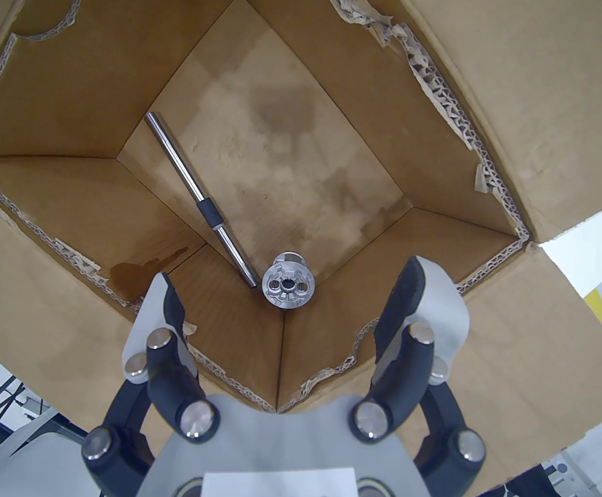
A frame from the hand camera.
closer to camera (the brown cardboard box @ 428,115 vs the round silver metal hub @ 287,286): The brown cardboard box.
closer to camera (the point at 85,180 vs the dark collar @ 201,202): The point at 85,180.
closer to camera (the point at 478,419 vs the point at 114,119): The point at 478,419.
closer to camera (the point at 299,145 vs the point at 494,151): The point at 494,151.
